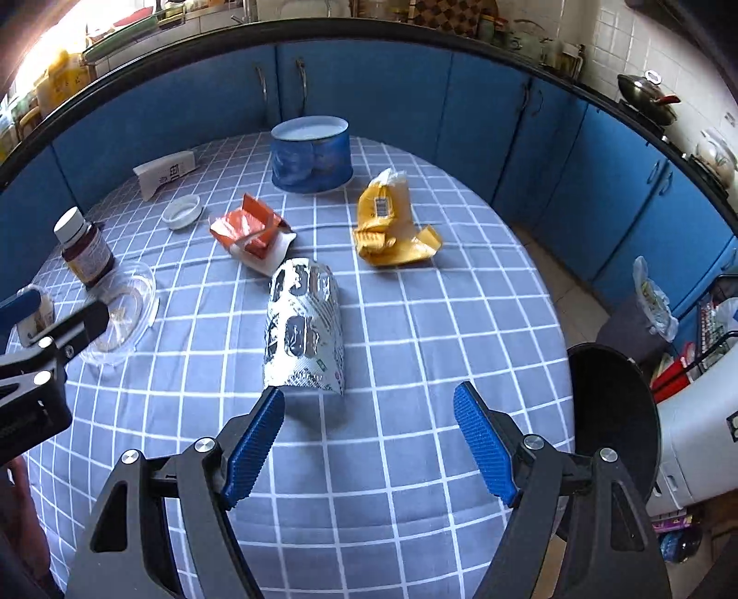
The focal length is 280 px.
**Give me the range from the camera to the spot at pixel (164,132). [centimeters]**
26.8 cm

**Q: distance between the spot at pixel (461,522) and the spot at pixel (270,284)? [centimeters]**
17.2 cm

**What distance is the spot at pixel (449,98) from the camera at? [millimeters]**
486 mm

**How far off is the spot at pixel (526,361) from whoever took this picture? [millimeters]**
150 mm

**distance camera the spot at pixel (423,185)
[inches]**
9.7 in

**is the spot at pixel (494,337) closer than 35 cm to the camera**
yes

